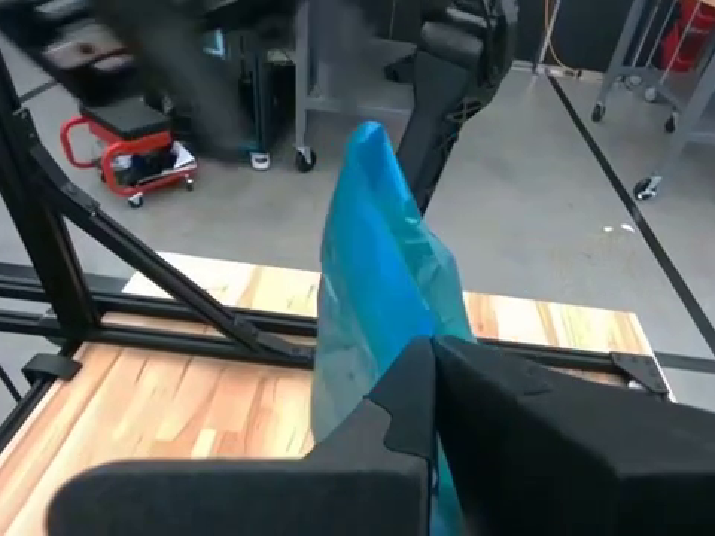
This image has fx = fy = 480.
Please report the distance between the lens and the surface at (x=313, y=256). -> Looks like 201 centimeters.
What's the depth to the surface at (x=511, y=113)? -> That's 347 centimeters.
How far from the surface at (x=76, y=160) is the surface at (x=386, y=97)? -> The distance is about 156 centimeters.
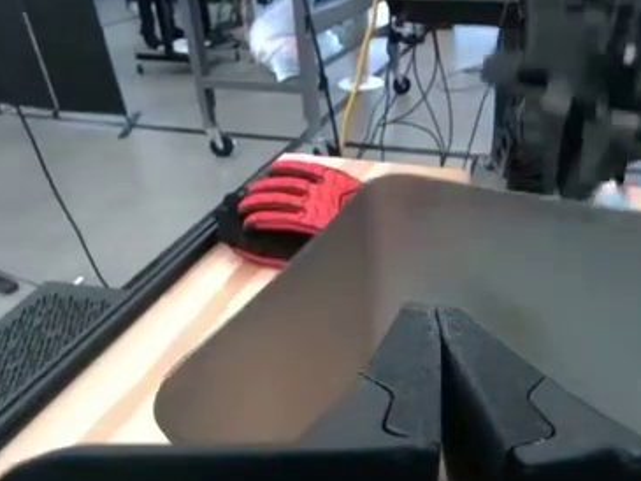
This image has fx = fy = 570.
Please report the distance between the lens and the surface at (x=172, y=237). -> Looks like 231 centimeters.
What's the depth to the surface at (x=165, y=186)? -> That's 272 centimeters.
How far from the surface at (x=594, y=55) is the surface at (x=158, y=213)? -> The distance is about 232 centimeters.
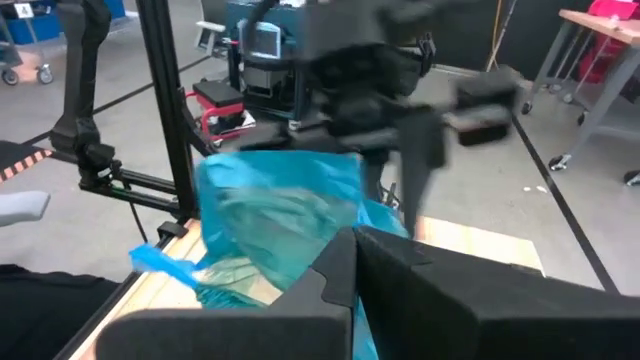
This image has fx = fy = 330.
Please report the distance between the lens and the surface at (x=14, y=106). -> Looks like 256 centimeters.
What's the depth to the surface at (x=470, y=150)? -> That's 271 centimeters.
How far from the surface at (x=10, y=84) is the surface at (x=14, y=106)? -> The distance is about 51 centimeters.
